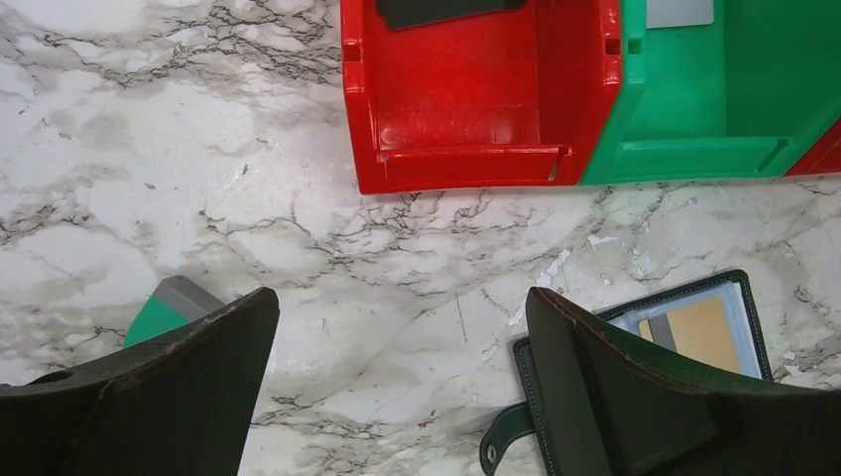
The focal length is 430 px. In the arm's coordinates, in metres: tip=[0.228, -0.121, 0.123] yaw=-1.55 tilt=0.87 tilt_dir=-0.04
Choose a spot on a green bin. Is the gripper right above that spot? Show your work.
Green bin: at (728, 104)
Going straight down, the gripper lands at: (399, 272)
Gap right in the picture ~ 0.205 m
Gap up in the picture ~ 0.104 m
Picture right, in the arm's axes = (cos(yaw), sin(yaw)) = (cos(-1.55), sin(-1.55)) = (0.021, -1.000)
Picture up, in the arm's axes = (-sin(yaw), cos(yaw)) = (1.000, 0.021)
Move = gap right * picture right + gap up * picture up = 0.205 * (0.021, -1.000) + 0.104 * (1.000, 0.021) = (0.108, -0.203) m
New position = tip + move = (0.228, -0.121) + (0.108, -0.203) = (0.336, -0.324) m
Length of the move = sqrt(0.108**2 + (-0.203)**2) = 0.230 m
Lined up (within 0.02 m)? 0.230 >= 0.02, so no
